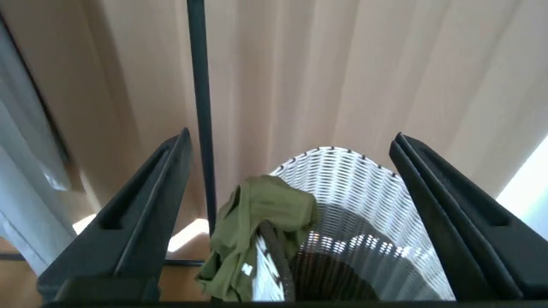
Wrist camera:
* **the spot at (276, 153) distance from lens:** 748 millimeters.
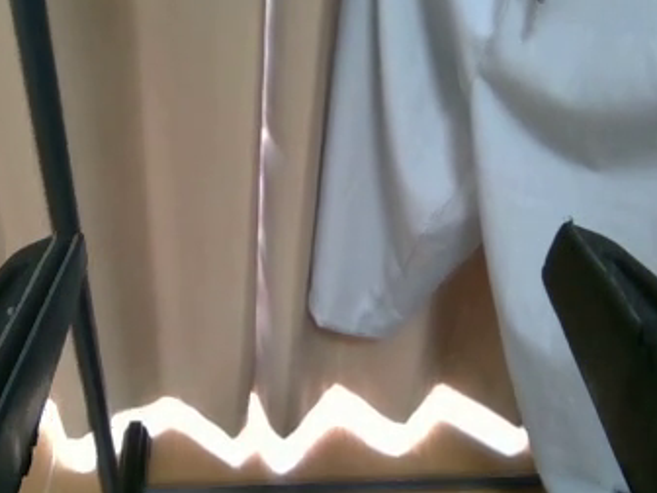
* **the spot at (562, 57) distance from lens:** 445 millimeters.
